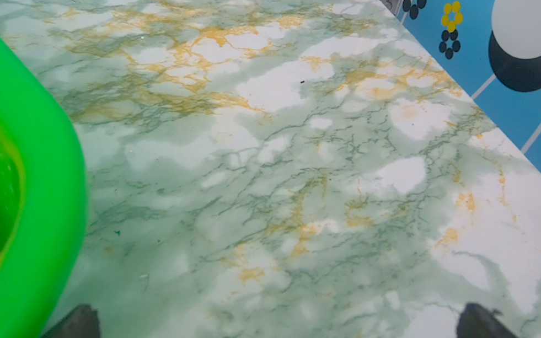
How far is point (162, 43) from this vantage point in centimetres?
30.8

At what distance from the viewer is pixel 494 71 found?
353 mm

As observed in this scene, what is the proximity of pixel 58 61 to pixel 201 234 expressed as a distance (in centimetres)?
18.4

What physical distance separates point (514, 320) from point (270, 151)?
0.512 feet

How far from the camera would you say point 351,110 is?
0.284m

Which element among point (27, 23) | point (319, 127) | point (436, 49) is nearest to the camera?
point (319, 127)

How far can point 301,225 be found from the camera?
217 millimetres

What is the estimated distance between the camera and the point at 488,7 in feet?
1.135

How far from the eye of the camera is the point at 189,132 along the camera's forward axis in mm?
250

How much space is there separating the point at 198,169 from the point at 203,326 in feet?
0.281

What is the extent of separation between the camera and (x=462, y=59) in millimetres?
387

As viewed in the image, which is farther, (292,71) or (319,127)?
(292,71)

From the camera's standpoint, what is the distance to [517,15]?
321 mm

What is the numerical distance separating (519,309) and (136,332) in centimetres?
19.0

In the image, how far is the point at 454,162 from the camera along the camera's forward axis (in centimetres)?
26.1

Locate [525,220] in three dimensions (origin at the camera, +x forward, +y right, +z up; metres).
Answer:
(0.238, 0.161, -0.029)

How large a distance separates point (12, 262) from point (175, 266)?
11.0 cm

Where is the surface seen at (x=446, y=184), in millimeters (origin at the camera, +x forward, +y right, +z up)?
(248, 117, -9)

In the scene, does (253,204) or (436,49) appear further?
(436,49)

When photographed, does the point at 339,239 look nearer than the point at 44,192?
No

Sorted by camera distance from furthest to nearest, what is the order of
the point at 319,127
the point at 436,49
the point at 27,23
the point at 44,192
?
the point at 436,49 > the point at 27,23 > the point at 319,127 > the point at 44,192

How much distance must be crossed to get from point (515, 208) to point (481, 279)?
2.48 inches

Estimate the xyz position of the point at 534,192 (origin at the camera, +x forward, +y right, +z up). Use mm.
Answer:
(252, 178, -14)
